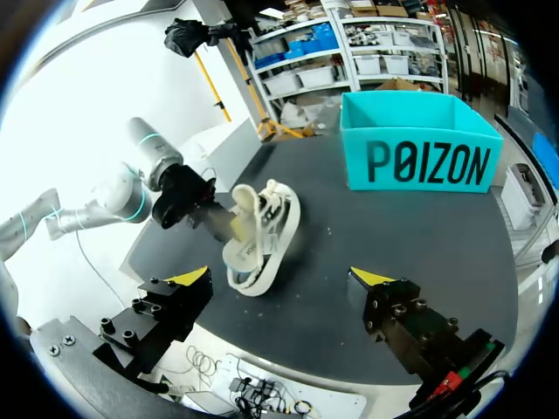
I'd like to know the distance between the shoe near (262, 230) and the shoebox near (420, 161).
33.8 centimetres.
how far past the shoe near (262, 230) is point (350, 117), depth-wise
19.9 centimetres.
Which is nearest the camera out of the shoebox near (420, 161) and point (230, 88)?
The shoebox near (420, 161).
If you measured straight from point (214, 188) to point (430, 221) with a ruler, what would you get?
41.8 centimetres.
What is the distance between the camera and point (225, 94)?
191.3 centimetres.
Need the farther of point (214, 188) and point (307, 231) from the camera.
Point (307, 231).
